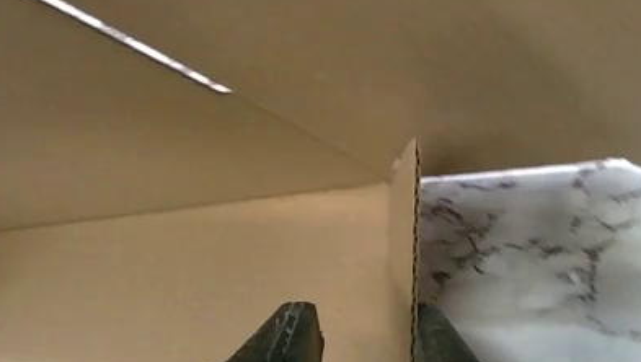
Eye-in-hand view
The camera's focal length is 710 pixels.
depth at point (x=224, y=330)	227 millimetres
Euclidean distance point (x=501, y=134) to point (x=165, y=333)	142 millimetres
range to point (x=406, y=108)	151 millimetres
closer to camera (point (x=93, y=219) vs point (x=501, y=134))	point (x=501, y=134)
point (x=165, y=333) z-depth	245 millimetres
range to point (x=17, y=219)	298 millimetres
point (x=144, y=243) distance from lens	263 millimetres
